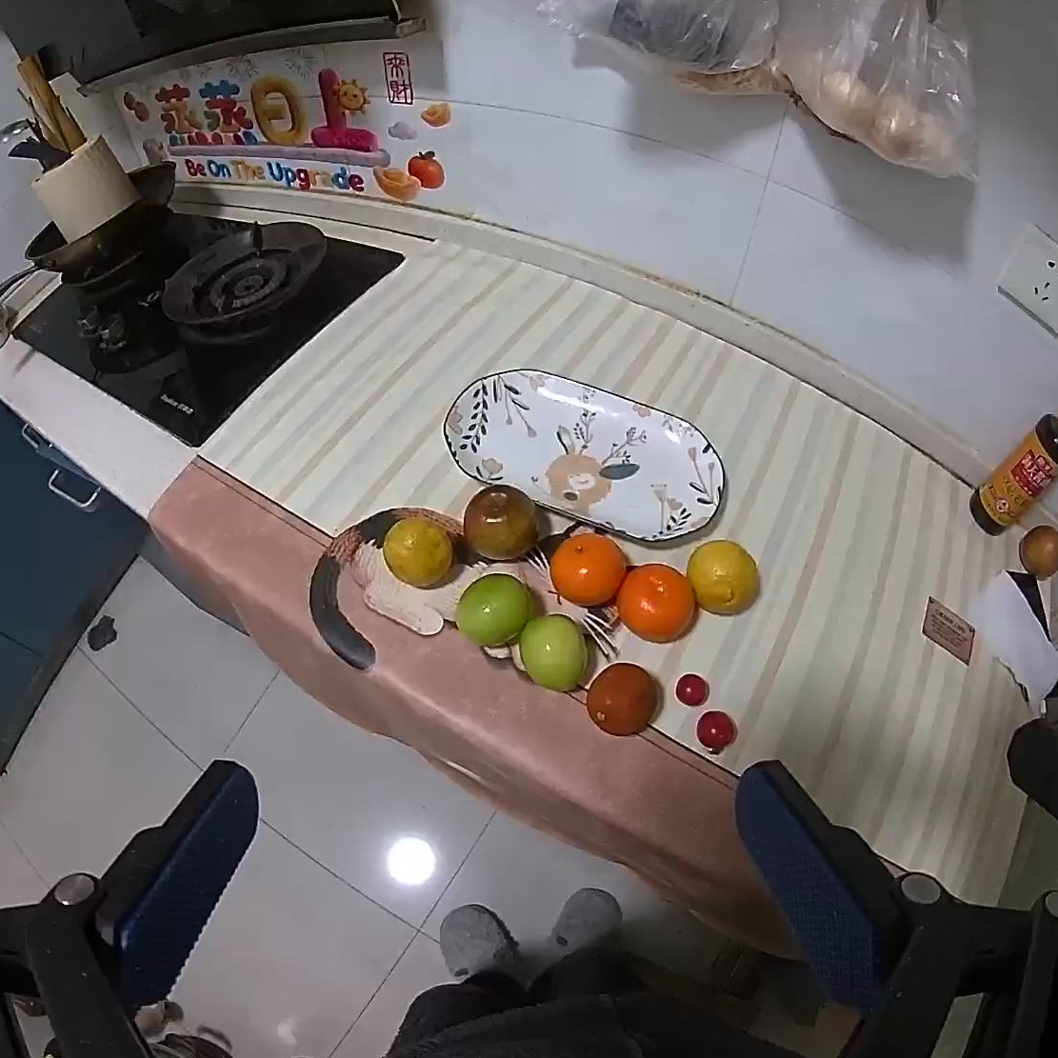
If a list named the yellow-green fruit @ (418, 550) as the bulky one and the floral plate @ (597, 455) as the compact one, would the list contain an error?
Answer:
yes
Compared with the brown fruit @ (624, 692), is the floral plate @ (597, 455) the object that calls for a narrower grip from the robot hand?
Answer:
no
Which side of the brown fruit @ (624, 692) would I tap, right or left as seen in the image, to move it closer to the yellow-green fruit @ (418, 550)?
Answer:
right
Camera's view: is leftward or rightward the way to push the yellow-green fruit @ (418, 550) so it ends up touching the brown fruit @ (624, 692)?
Answer:
rightward
